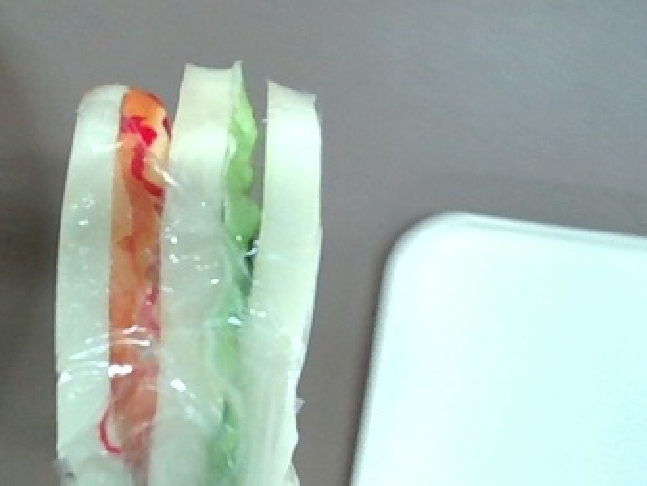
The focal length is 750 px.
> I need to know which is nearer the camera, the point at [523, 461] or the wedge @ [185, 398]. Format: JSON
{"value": "wedge @ [185, 398]"}
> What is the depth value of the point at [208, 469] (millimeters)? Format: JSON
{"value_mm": 118}
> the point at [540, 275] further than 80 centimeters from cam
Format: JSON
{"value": false}
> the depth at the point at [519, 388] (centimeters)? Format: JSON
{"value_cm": 37.2}
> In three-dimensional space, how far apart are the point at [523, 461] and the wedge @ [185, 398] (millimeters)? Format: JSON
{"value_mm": 297}
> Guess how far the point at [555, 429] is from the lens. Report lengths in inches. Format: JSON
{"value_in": 14.8}
